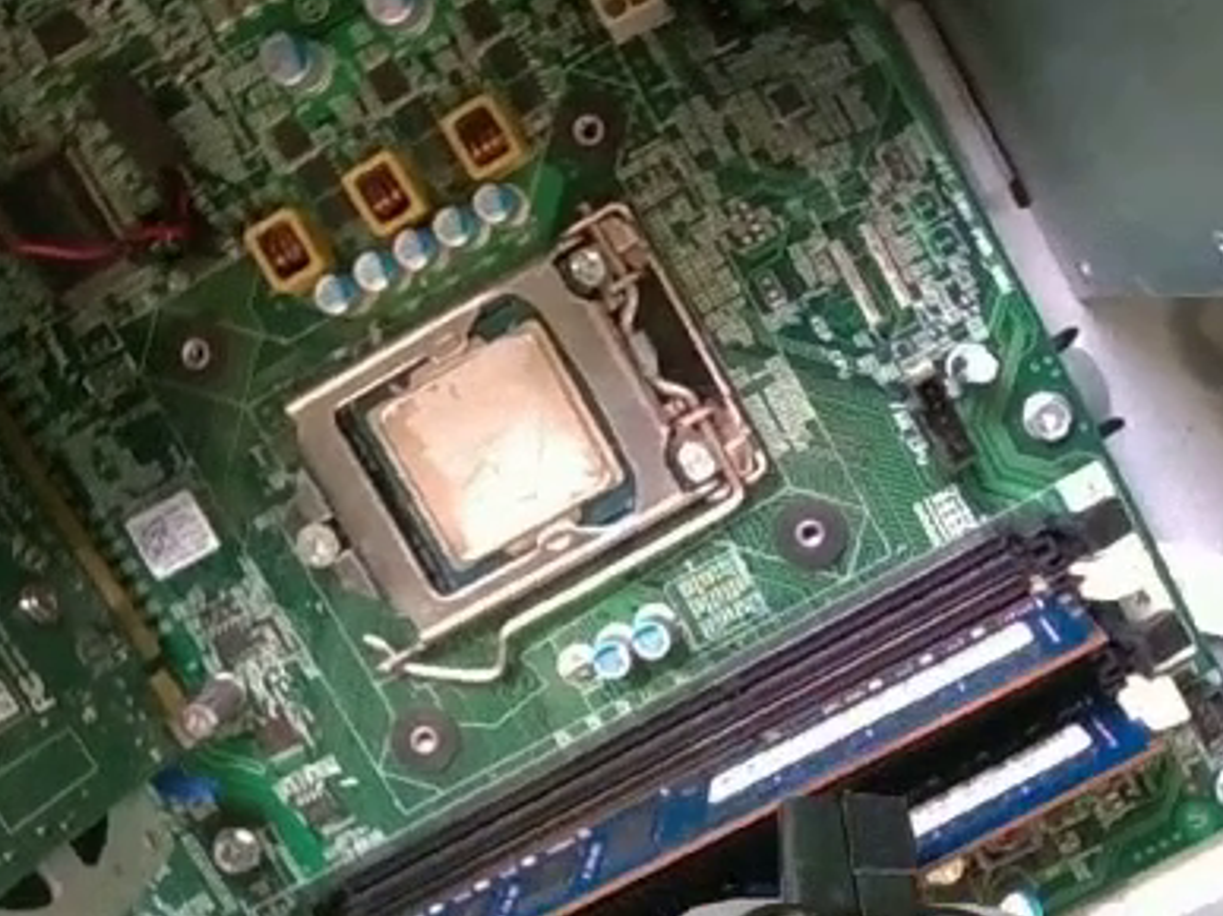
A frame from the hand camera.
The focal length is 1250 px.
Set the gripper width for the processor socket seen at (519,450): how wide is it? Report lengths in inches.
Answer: Approx. 2.6 in.
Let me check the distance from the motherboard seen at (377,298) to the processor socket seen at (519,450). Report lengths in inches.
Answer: Approx. 1.3 in.
